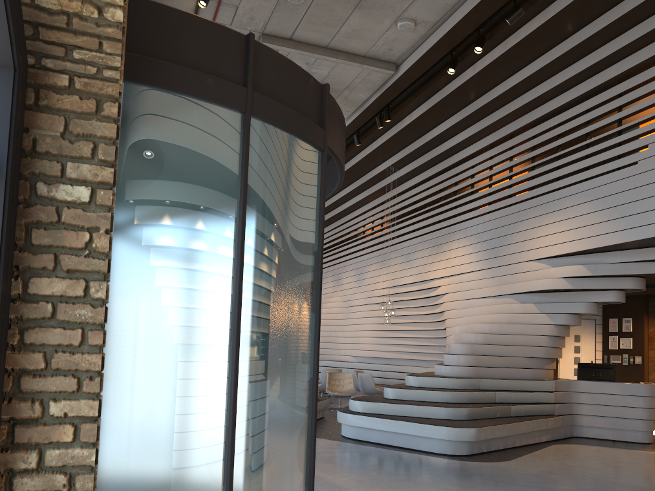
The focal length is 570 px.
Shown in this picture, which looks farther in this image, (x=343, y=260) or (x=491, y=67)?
(x=343, y=260)

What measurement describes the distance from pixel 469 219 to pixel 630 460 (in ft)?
18.7

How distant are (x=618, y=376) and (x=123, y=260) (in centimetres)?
1121

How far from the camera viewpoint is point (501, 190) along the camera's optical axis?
35.4ft

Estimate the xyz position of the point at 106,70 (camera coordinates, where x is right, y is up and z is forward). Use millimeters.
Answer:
(-811, 637, 2162)

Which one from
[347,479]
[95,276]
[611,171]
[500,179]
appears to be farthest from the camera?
[500,179]

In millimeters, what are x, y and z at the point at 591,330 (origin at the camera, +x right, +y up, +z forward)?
(5356, -1728, 11528)

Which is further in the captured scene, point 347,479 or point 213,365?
point 347,479

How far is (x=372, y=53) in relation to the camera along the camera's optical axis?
9798 mm

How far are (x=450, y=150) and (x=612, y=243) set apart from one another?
14.9 ft

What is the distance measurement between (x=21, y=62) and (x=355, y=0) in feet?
23.4

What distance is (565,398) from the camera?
8.99 m

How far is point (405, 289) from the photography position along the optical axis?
1375 cm

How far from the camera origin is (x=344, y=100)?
11.2 meters

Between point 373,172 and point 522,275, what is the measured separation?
5.68 meters

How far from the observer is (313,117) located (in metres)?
3.24

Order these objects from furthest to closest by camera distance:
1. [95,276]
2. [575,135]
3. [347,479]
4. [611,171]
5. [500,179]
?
[500,179]
[575,135]
[611,171]
[347,479]
[95,276]

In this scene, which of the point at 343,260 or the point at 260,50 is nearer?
the point at 260,50

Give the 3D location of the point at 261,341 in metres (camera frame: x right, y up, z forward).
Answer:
(-0.32, -0.46, 2.72)

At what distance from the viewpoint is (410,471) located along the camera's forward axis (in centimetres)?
585

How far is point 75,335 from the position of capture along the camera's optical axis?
6.56 ft

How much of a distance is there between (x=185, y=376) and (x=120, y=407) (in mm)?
298

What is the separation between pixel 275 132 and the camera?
293cm
